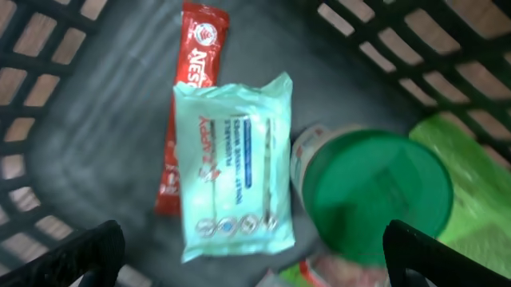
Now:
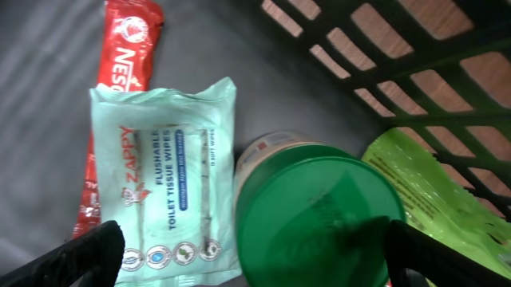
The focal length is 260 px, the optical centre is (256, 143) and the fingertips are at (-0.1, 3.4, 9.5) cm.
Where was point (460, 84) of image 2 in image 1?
[502, 73]
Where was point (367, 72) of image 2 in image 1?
[414, 65]
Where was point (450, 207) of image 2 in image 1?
[488, 185]
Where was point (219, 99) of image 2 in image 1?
[280, 92]
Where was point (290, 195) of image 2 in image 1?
[353, 169]
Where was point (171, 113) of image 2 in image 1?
[240, 105]
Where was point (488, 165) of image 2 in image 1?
out of view
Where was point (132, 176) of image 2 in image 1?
[208, 159]
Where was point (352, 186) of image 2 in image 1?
[407, 161]
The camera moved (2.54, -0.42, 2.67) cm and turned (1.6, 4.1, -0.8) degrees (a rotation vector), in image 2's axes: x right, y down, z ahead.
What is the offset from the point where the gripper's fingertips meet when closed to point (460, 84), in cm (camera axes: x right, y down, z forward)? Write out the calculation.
In image 1: (502, 73)
Lens distortion: small
With the camera's turn undone = (502, 73) rotated by (-1.6, -4.1, 0.8) degrees = (468, 88)
Parallax in x = 468 - 460 = 8 px, too small to triangulate
Depth by eye ~ 9.8 cm
Right of the camera ~ 7.8 cm
Down from the camera ~ -2.3 cm
Offset = (right, down, depth) - fingertips = (7.8, -2.3, 9.8) - (-0.1, 3.4, 9.5) = (7.9, -5.7, 0.3) cm
Between the fingers? no
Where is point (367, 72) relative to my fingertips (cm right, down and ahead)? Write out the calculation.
In image 1: (414, 65)
Lens distortion: small
With the camera's turn undone = (414, 65) rotated by (-1.6, -4.1, 0.8) degrees = (389, 78)
Parallax in x = 389 - 367 = 22 px
Pixels from centre = 389 - 256 = 133 px
Depth = (focal length * move right - pixels from centre * move ahead) / parallax = (260 * 2.54 - 133 * 2.67) / 22 = (660.4 - 355.11) / 22 = 305.29 / 22 = 13.9 cm
Right of the camera = (x - centre x) * depth / focal length = (367 - 256) * 13.9 / 260 = 5.9 cm
Down from the camera = (y - centre y) * depth / focal length = (72 - 143) * 13.9 / 260 = -3.8 cm
Offset = (right, down, depth) - fingertips = (5.9, -3.8, 13.9) - (-0.1, 3.4, 9.5) = (6.0, -7.2, 4.4) cm
Between the fingers? no
